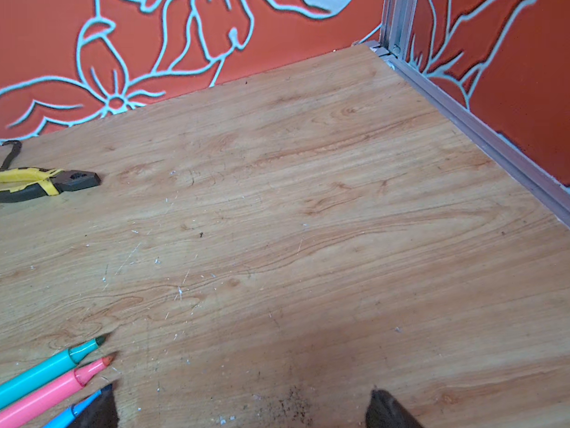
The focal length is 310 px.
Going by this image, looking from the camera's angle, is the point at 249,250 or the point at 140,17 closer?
the point at 249,250

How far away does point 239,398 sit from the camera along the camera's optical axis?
201mm

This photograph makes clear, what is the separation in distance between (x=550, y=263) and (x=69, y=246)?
417mm

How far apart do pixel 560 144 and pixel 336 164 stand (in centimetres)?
22.1

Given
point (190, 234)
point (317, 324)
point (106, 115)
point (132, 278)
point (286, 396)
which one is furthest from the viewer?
point (106, 115)

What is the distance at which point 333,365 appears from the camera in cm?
21.2

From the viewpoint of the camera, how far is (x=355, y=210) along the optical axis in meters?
0.299

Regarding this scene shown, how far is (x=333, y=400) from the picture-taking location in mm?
199

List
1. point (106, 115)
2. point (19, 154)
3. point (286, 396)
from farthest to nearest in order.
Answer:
point (106, 115)
point (19, 154)
point (286, 396)

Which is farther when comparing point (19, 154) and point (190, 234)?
point (19, 154)

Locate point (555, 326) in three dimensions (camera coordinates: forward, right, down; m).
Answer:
(0.224, 0.171, 0.069)

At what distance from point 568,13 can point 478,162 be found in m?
0.141

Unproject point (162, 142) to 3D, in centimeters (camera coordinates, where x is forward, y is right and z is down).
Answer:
(39.9, -16.5, -8.8)

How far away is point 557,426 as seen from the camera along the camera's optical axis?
0.189 meters

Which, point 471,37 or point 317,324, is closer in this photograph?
point 317,324

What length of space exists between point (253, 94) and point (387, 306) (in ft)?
1.101

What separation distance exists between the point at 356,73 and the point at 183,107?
0.820 ft

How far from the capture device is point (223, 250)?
27.9cm

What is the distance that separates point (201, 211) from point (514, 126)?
36.8 centimetres

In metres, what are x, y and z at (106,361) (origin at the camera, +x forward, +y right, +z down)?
(0.211, -0.133, 0.103)

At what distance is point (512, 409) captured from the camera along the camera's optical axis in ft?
0.637

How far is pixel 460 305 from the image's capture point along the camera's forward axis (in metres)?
0.236

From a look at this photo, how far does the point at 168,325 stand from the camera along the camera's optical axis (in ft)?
0.774
